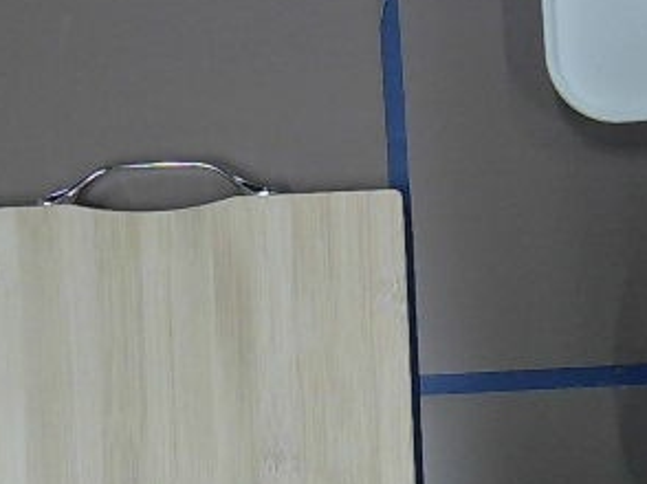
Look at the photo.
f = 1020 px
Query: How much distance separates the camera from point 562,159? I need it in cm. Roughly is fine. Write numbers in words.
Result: Forty-nine centimetres
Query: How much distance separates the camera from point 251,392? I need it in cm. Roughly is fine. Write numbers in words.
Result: Forty-nine centimetres
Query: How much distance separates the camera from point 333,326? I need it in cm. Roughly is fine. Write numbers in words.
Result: Forty-nine centimetres
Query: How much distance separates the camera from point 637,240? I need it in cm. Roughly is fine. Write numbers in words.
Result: Forty-nine centimetres
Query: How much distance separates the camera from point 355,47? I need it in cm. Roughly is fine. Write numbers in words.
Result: Fifty-one centimetres
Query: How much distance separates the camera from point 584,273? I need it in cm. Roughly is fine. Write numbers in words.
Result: Forty-nine centimetres
